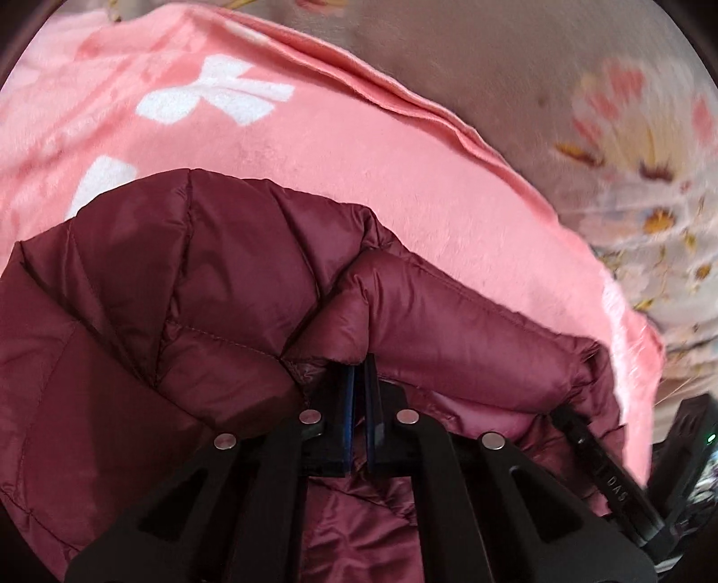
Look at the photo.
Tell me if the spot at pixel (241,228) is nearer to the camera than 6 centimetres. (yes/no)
no

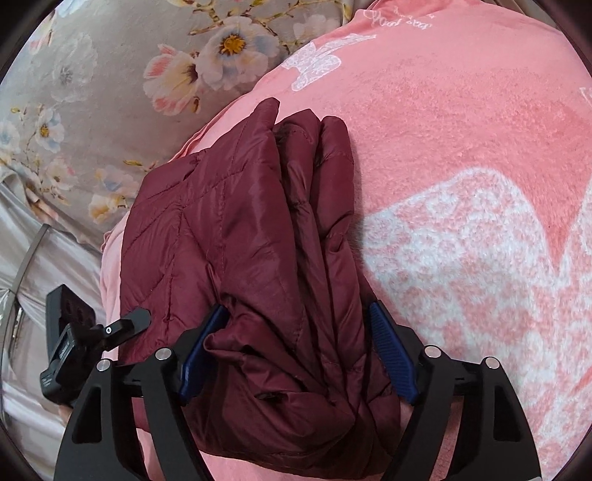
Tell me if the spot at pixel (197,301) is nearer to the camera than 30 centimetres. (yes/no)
yes

